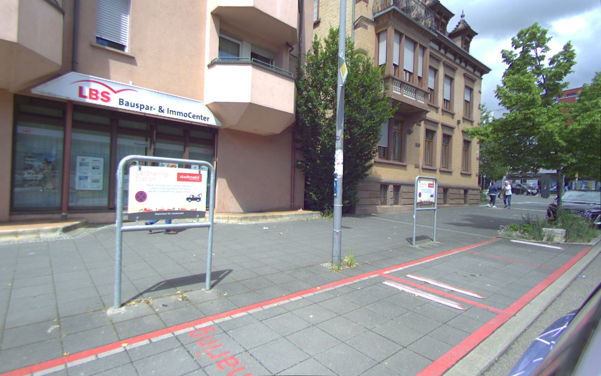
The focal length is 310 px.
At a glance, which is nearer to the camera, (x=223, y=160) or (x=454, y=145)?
(x=223, y=160)

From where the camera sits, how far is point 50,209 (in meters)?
7.62

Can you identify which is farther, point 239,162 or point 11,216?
point 239,162

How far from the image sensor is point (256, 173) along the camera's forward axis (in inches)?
448

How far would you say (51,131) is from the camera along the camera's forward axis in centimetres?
761

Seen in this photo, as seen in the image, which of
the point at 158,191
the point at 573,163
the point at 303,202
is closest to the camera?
the point at 158,191

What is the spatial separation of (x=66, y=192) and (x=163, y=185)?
17.5ft

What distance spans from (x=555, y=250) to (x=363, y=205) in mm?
6867

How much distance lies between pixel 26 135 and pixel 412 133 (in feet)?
49.4

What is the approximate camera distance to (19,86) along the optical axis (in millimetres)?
6671

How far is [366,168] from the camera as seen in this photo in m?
12.6

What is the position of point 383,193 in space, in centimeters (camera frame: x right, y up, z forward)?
(412, -40, 1472)

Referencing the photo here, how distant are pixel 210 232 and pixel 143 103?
3728mm

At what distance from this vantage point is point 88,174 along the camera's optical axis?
324 inches

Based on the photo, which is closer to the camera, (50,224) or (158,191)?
(158,191)

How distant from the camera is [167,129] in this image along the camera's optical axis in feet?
32.0

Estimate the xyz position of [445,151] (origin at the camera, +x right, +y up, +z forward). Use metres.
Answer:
(8.91, 1.92, 18.61)

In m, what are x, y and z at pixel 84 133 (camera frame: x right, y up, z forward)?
(-5.49, 1.28, 8.05)

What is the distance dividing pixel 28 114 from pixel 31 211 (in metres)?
2.20

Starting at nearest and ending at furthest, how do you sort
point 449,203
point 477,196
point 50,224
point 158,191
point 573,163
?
point 158,191, point 50,224, point 573,163, point 449,203, point 477,196

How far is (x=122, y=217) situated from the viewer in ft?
11.1

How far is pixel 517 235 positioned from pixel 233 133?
924cm

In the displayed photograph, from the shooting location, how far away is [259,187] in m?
11.5
